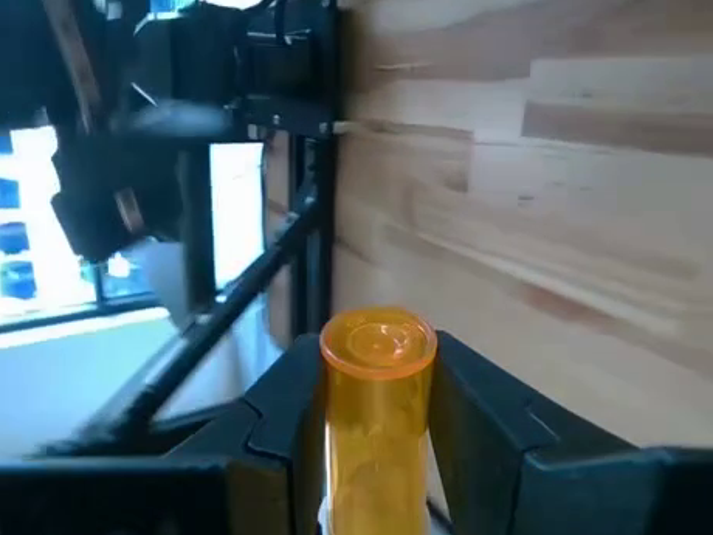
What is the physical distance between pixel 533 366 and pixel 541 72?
18.1cm

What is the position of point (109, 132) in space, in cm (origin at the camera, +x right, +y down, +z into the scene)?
(-11.3, -6.2, 22.2)

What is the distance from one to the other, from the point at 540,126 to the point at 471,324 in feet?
0.480

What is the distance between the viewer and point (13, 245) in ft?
9.543

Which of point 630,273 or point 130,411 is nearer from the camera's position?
point 630,273

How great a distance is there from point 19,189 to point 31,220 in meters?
0.194

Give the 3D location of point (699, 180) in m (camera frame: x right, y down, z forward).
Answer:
(0.157, -0.040, 0.237)

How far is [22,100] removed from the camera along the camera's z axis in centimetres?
20.7

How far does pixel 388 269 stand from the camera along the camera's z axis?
1.492ft

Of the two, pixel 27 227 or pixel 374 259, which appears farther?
pixel 27 227

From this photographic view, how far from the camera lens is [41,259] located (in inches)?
118.42

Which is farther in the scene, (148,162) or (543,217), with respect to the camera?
(543,217)

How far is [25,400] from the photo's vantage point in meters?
2.986

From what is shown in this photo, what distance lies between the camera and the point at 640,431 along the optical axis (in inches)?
10.87

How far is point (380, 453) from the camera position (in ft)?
0.317

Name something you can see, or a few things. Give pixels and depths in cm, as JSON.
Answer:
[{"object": "orange medicine bottle", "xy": [377, 414], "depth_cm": 9.2}]

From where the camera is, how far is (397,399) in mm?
91

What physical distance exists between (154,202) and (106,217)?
24 mm
